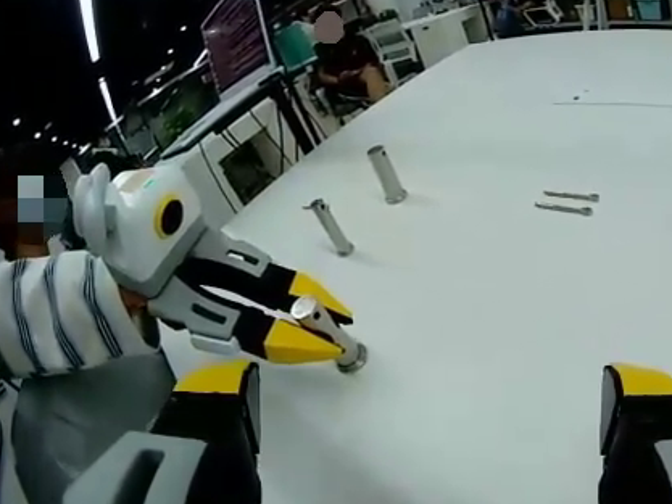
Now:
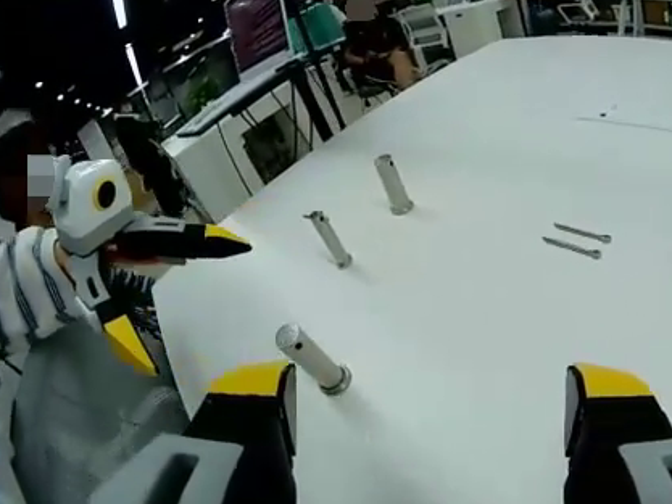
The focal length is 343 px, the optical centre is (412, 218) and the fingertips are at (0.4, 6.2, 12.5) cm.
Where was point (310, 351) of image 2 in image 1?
[327, 324]
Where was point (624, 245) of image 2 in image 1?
[612, 204]
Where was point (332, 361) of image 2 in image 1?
[349, 337]
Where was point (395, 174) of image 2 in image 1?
[388, 164]
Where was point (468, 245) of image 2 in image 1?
[464, 220]
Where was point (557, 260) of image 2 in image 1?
[549, 224]
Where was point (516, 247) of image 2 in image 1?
[510, 216]
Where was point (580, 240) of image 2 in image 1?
[571, 202]
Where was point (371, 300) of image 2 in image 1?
[378, 279]
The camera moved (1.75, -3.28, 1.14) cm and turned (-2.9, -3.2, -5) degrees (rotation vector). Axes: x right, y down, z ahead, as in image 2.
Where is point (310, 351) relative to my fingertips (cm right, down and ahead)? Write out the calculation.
In image 1: (327, 324)
Lens distortion: too large to triangulate
Estimated depth ≈ 19.9 cm
Right of the camera ≈ -6.5 cm
Down from the camera ≈ 8.5 cm
From the fingertips = (right, down, depth) − fingertips = (-6.5, 8.5, 19.9) − (0.4, 6.2, 12.5) = (-6.9, 2.3, 7.4) cm
Would the fingertips close on that exact spot? no
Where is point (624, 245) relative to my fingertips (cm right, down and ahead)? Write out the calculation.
In image 1: (612, 204)
Lens distortion: too large to triangulate
Estimated depth ≈ 23.9 cm
Right of the camera ≈ 17.1 cm
Down from the camera ≈ 2.2 cm
From the fingertips = (right, down, depth) − fingertips = (17.1, 2.2, 23.9) − (0.4, 6.2, 12.5) = (16.7, -4.0, 11.4) cm
Would the fingertips close on that exact spot? no
